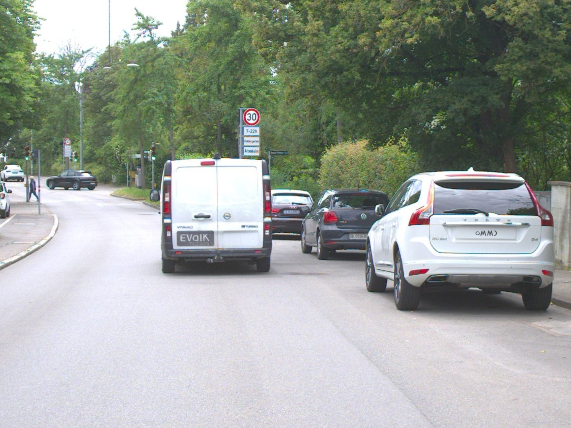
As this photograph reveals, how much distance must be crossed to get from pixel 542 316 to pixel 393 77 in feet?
47.0

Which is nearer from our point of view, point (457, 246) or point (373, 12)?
point (457, 246)

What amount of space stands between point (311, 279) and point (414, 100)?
12.8m

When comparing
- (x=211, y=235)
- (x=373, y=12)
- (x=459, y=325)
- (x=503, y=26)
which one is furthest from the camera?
(x=503, y=26)

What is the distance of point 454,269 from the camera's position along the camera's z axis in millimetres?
15607

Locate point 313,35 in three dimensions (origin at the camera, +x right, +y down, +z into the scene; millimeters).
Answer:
(562, -3616, 27784)

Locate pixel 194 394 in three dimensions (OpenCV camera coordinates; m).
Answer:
(-0.67, 1.32, 10.00)

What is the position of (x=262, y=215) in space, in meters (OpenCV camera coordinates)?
(-0.37, 0.02, 21.99)

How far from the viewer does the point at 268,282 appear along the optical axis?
20.8m

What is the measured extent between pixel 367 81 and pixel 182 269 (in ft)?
27.8

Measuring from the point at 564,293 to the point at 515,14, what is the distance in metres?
8.44

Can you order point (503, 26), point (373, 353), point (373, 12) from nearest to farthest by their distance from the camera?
point (373, 353) < point (373, 12) < point (503, 26)

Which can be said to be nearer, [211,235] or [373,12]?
[211,235]

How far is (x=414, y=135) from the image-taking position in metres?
32.9

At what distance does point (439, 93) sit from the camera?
1110 inches

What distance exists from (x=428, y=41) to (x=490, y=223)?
15.0m

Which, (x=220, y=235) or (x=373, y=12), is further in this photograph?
(x=373, y=12)

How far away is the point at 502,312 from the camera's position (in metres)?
16.2

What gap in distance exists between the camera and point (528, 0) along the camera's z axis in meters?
24.8

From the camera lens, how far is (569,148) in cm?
3621

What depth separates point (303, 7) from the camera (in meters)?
30.5

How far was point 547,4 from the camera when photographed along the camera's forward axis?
24.3 meters

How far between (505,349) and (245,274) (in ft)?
34.0
